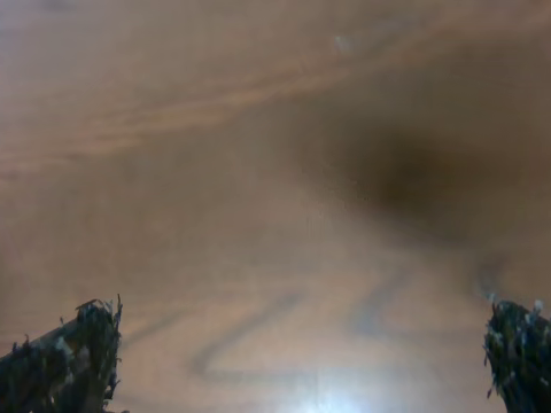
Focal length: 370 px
Input: Under 0.8 metres from the camera, the surface at 328,33? Return a boolean.
Output: true
Input: Under 0.8 metres from the camera, the surface at 238,117? Return a boolean.
Output: true
Input: Under 0.17 metres from the camera, the surface at 326,131? Return a boolean.
Output: false
Input: Under 0.16 metres from the camera, the surface at 126,298? Return a boolean.
Output: false
Input: Under 0.21 metres from the camera, the surface at 9,221? Return a boolean.
Output: false
Input: Under 0.3 metres from the camera, the surface at 21,54? Return a boolean.
Output: false
